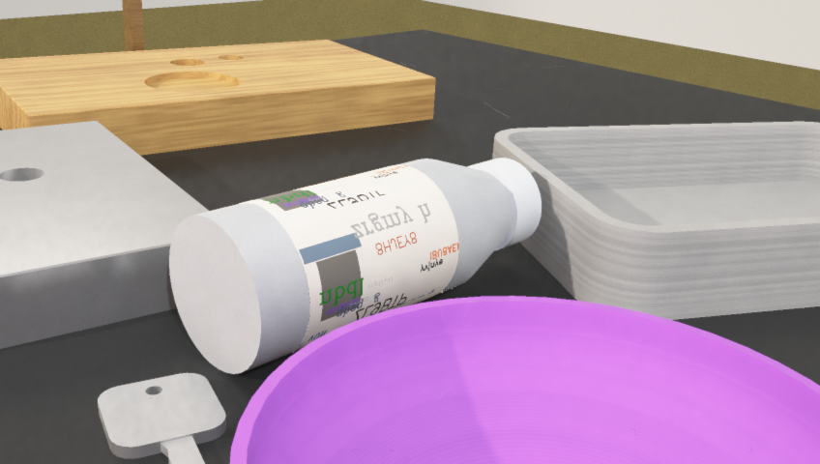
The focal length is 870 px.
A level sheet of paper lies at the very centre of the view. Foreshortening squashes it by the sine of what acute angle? About 22 deg
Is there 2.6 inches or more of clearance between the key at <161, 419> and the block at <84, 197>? No
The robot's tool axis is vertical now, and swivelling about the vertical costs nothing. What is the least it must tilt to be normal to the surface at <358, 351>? About 81 deg
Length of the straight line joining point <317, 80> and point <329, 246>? About 9.6 inches
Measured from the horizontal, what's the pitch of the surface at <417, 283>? About 76 deg
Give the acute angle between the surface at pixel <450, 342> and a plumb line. About 21 deg
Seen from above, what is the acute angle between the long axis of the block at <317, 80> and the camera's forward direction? About 55 deg
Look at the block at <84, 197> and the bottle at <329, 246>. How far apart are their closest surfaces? About 0.4 inches
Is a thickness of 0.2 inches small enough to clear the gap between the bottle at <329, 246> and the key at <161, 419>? Yes
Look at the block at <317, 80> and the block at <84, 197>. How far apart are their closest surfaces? About 0.4 inches
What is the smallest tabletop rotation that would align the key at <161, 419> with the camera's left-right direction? About 63 deg
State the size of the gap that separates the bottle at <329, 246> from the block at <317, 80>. About 5.9 inches
